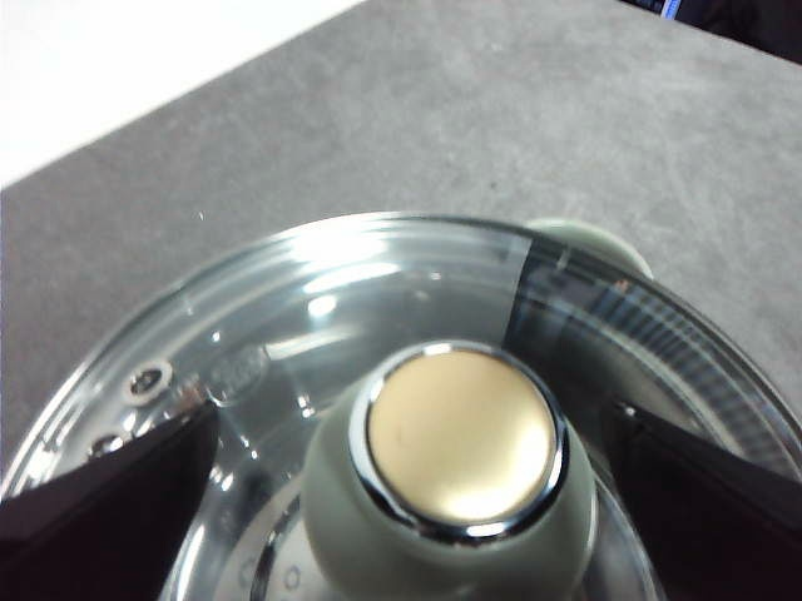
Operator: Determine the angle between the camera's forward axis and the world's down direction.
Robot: 38°.
